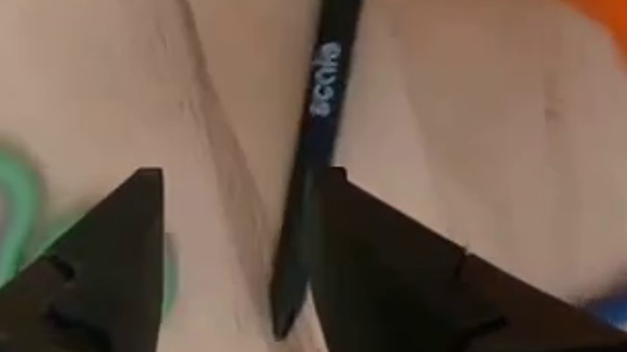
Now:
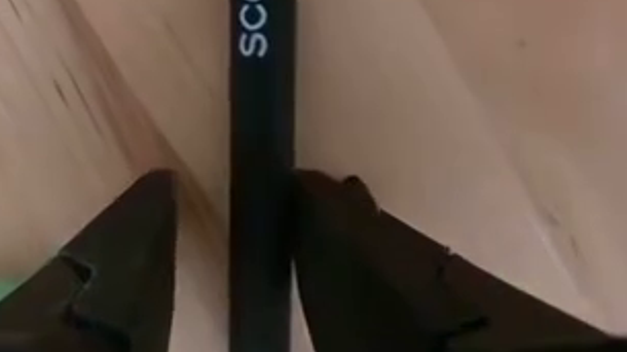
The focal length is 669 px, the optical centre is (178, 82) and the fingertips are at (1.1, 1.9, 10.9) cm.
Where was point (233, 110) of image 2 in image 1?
[299, 143]
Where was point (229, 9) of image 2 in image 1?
[305, 82]
